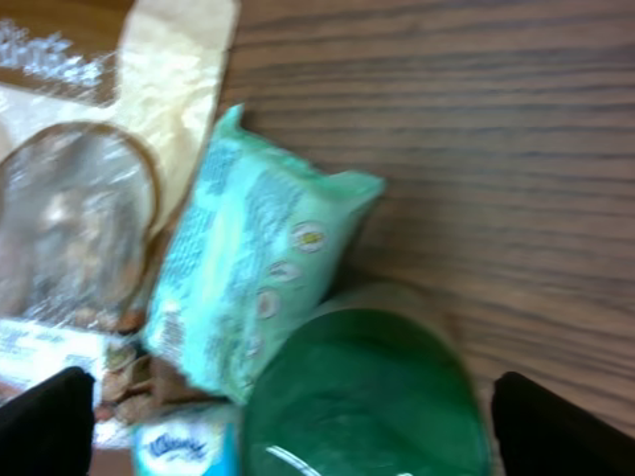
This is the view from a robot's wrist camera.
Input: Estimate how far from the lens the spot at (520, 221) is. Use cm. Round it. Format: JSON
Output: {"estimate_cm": 18}
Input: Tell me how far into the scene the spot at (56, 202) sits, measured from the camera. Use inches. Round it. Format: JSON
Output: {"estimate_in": 8}
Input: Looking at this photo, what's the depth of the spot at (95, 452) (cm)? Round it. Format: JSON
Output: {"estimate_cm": 23}
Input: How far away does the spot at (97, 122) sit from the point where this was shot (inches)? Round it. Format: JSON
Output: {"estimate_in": 8}
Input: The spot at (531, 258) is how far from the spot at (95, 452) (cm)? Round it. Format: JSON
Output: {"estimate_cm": 24}
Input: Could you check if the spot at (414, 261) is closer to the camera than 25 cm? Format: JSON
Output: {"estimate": true}
